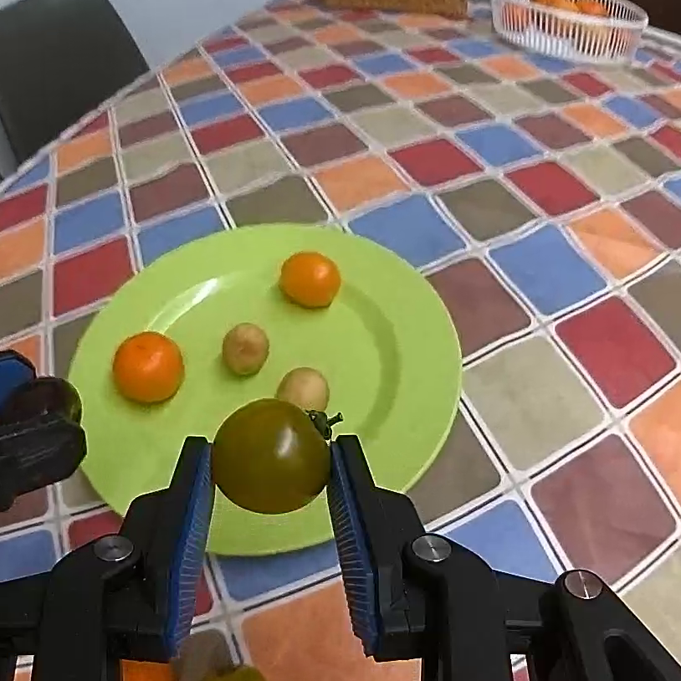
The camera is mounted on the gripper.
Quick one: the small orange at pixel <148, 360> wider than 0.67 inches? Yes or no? yes
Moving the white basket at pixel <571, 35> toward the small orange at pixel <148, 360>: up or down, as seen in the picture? down
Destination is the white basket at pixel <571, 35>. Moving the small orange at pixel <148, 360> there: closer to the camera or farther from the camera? farther
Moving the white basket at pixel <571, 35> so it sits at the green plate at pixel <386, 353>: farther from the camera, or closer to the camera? closer
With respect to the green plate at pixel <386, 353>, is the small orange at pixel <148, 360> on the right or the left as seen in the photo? left
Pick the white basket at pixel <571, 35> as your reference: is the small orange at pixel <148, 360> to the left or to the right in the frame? left
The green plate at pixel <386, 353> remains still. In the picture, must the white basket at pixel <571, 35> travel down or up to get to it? down
